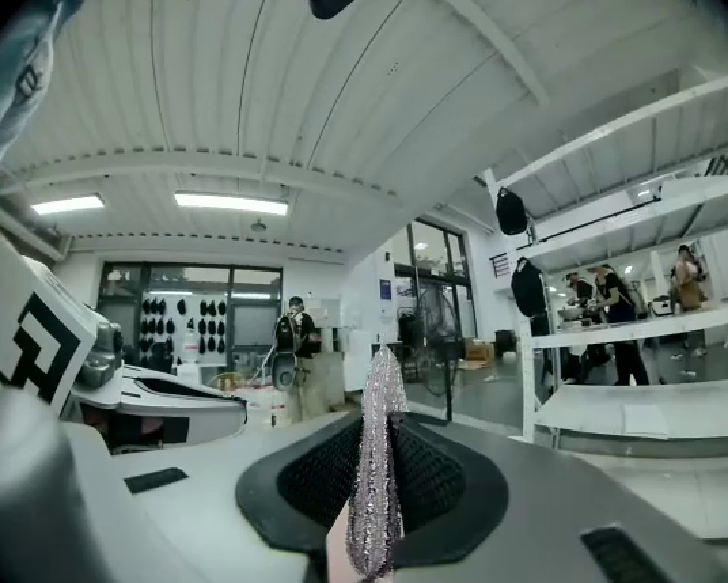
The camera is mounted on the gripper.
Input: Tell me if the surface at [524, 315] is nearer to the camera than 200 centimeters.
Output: Yes
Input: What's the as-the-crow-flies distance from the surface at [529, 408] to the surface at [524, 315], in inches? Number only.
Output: 17.3
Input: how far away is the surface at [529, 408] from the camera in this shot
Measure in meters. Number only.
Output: 0.680
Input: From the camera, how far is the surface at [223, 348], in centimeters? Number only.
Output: 305.9
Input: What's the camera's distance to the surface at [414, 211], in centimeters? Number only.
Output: 250.9
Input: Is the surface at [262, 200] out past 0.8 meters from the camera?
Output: Yes
